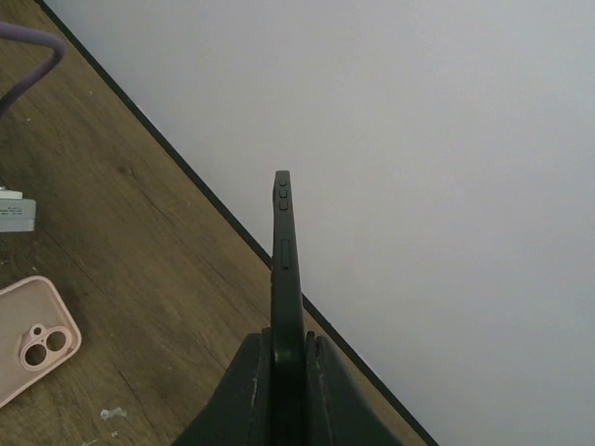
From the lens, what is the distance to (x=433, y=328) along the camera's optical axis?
527 millimetres

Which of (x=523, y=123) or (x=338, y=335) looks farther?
(x=338, y=335)

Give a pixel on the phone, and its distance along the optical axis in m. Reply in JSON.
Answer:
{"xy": [283, 261], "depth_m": 0.113}

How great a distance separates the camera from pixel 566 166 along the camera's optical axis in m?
0.398

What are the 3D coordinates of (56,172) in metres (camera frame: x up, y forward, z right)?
(0.059, 0.436, -0.280)

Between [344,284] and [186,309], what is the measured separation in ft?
0.773

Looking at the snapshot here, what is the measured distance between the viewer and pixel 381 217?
50.5 centimetres

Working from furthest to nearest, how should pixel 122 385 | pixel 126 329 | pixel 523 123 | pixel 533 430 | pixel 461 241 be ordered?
1. pixel 533 430
2. pixel 461 241
3. pixel 523 123
4. pixel 126 329
5. pixel 122 385

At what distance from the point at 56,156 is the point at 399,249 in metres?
0.444

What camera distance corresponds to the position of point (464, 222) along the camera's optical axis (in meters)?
0.461

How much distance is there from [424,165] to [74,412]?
43.1cm

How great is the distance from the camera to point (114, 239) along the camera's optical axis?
431 millimetres

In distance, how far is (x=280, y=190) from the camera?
0.156 meters

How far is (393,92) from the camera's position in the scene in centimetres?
44.6

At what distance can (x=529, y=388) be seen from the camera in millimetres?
496

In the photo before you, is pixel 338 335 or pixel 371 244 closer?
pixel 371 244

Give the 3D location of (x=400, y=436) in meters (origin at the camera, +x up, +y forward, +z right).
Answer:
(-0.292, 0.522, 0.140)

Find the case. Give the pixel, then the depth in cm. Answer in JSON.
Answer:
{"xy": [18, 343], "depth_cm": 30.9}

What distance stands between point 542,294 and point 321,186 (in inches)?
11.76
